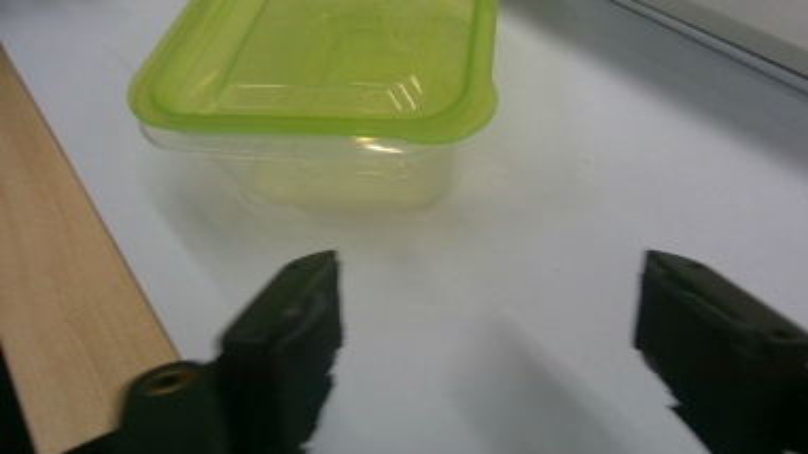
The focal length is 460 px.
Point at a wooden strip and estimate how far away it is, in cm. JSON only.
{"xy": [83, 336], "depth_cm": 17.6}
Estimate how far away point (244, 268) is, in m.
0.170
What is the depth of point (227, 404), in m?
0.065
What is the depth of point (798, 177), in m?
0.174
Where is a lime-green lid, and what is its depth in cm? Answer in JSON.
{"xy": [357, 68], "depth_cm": 21.9}
